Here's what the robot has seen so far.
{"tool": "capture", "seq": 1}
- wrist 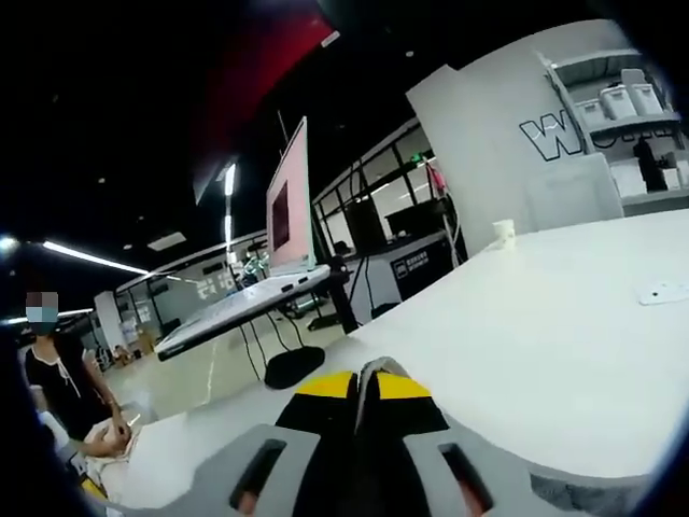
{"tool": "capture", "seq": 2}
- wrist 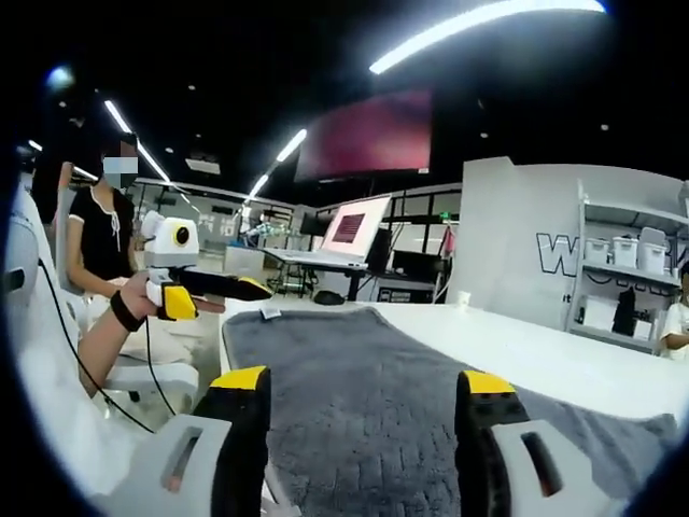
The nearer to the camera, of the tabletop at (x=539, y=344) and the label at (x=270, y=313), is the label.
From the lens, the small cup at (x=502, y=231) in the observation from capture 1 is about 578 mm away.
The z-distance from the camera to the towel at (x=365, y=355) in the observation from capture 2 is 326 mm.
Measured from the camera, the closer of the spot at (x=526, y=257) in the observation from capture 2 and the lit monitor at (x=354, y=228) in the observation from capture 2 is the lit monitor at (x=354, y=228) in the observation from capture 2.
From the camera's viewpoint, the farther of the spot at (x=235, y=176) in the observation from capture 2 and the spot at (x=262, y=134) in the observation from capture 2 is the spot at (x=235, y=176) in the observation from capture 2.
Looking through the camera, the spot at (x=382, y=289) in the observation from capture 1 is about 2108 mm away.
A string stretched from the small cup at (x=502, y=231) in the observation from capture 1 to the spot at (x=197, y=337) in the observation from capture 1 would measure 747 mm.
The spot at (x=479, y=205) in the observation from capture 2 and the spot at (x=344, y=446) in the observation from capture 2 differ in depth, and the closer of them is the spot at (x=344, y=446) in the observation from capture 2.
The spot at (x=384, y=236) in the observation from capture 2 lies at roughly 2906 mm from the camera.
